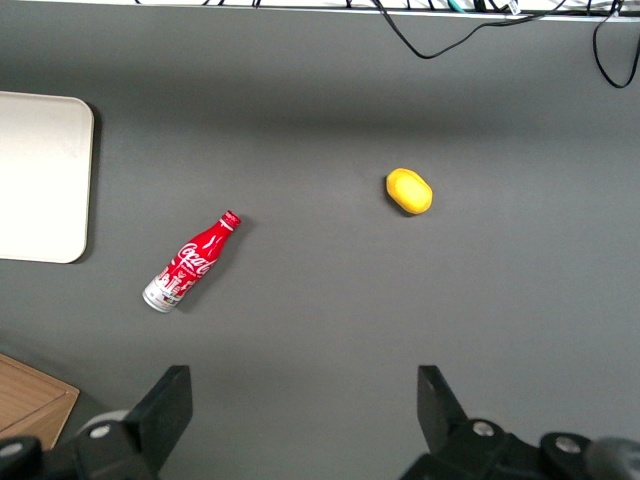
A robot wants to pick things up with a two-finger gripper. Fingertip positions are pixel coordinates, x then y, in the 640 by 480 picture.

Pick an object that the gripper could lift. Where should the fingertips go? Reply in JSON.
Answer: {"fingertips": [[180, 244], [213, 275]]}

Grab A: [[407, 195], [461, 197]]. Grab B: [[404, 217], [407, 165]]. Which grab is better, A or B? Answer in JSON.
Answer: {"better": "B", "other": "finger_hits_object"}

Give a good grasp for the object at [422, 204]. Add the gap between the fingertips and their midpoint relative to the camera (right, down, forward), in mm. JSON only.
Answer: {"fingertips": [[391, 207], [423, 176]], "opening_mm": 72, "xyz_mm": [135, -80, 630]}

